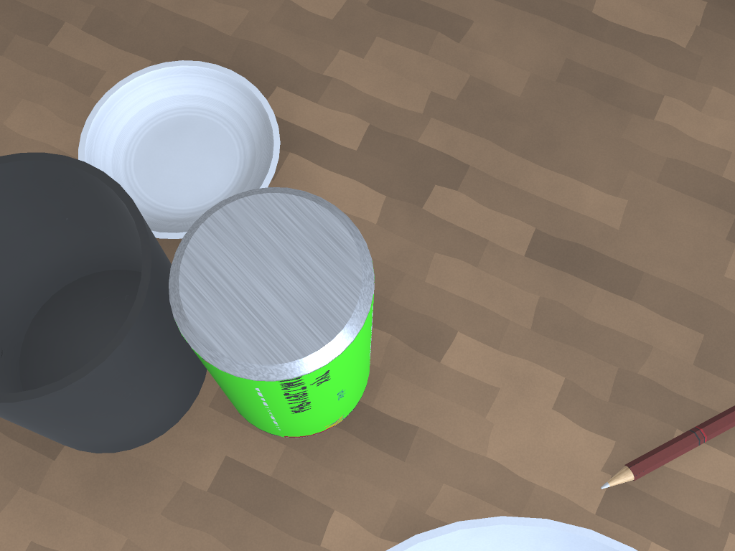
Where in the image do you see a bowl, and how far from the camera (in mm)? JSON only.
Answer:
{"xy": [182, 140], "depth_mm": 412}

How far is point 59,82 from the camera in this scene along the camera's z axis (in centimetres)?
42.7

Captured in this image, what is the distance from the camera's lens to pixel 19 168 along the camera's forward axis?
290mm

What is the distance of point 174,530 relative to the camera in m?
0.353

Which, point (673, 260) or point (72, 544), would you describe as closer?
point (72, 544)

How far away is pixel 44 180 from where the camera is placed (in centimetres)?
30.0

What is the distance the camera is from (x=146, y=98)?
0.413 m

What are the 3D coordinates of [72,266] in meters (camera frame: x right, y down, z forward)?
(-0.133, -0.004, 0.374)

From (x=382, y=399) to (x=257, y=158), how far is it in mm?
132

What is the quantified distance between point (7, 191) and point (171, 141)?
12.0cm

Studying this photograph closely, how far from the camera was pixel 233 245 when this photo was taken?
266 millimetres

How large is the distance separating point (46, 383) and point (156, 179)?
10.9cm

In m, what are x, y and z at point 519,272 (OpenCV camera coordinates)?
(0.072, -0.002, 0.395)

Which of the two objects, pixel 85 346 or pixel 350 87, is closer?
pixel 85 346

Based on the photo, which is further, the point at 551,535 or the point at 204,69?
the point at 204,69

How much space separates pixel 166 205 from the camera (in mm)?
400

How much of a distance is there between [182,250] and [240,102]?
0.539 feet

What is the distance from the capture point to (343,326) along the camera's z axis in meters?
0.258
